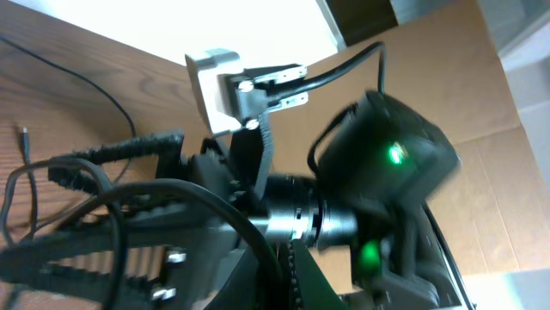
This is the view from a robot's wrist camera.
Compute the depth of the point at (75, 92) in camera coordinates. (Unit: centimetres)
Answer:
44.2 centimetres
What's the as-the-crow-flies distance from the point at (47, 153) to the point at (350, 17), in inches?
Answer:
32.2 inches
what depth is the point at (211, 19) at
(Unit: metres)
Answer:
0.580 metres
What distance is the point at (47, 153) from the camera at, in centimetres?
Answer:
38.1 centimetres
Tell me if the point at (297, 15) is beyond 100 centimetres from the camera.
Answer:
no
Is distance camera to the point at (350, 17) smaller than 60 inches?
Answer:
yes
